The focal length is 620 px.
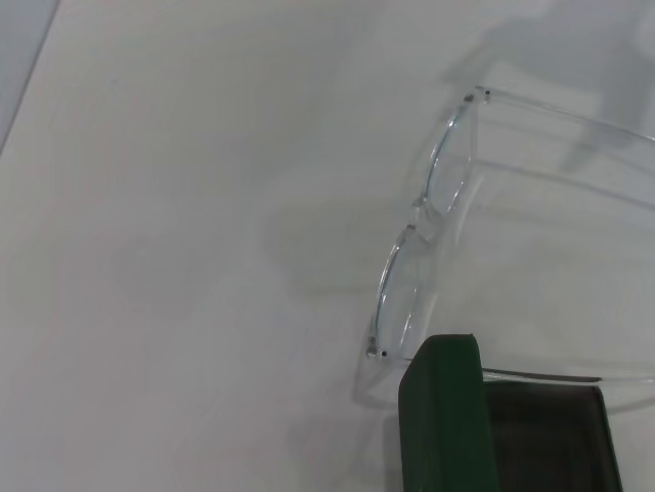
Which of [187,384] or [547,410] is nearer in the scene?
[547,410]

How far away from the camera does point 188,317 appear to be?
0.341 metres

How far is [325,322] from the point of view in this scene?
31.8 centimetres

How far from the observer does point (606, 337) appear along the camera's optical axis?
0.917 ft

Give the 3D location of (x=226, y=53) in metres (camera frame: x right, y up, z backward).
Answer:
(-0.065, 0.135, -0.433)

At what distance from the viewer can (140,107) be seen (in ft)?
1.410

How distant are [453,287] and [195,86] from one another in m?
0.231

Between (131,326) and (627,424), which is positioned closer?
(627,424)

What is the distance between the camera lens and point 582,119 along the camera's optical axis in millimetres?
335

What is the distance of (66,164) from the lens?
42.2cm

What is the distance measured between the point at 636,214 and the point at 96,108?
1.139 feet

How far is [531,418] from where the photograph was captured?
0.266 meters

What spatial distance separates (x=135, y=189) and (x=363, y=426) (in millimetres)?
211

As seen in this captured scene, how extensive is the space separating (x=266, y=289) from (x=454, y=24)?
205 millimetres

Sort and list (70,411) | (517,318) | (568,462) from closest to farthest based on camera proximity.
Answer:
(568,462) → (517,318) → (70,411)

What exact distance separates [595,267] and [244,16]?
0.294 meters

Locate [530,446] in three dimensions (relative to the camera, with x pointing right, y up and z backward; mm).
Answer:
(87, -82, -262)

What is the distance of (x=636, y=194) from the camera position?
307mm

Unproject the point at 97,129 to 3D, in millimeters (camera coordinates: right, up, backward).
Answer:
(-152, 82, -430)

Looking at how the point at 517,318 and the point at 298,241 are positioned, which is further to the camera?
the point at 298,241

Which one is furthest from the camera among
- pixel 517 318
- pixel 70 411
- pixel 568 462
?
pixel 70 411

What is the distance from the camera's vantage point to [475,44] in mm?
380

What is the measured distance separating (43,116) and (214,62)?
13.0 cm
